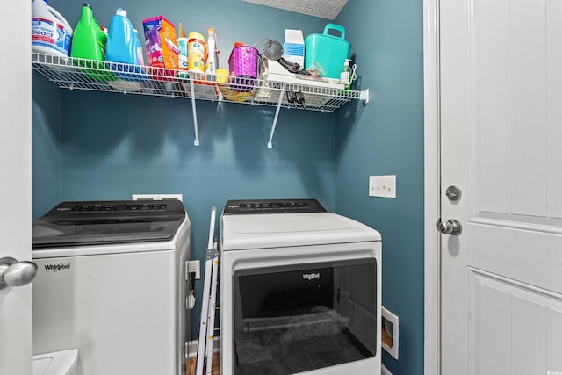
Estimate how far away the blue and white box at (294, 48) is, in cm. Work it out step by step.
Edge pixels: (301, 30), (301, 67)
True size: about 23.5 cm
Apparent size = 67 - 30 = 37 px
Focal length: about 240 px
Distance = focal length * true size / apparent size = 240 * 23.5 / 37 = 152.4 cm
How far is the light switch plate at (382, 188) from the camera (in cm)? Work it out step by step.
Edge pixels: (368, 186), (396, 186)
True size: about 16.3 cm
Apparent size = 396 - 368 = 28 px
Distance = focal length * true size / apparent size = 240 * 16.3 / 28 = 139.7 cm
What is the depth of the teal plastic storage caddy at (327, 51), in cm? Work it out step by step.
Edge pixels: (329, 23), (329, 78)
True size: about 35.1 cm
Apparent size = 78 - 23 = 55 px
Distance = focal length * true size / apparent size = 240 * 35.1 / 55 = 153.2 cm
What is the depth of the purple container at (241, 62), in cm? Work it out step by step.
Edge pixels: (243, 44), (243, 77)
True size: about 18.7 cm
Apparent size = 77 - 44 = 33 px
Distance = focal length * true size / apparent size = 240 * 18.7 / 33 = 136.0 cm
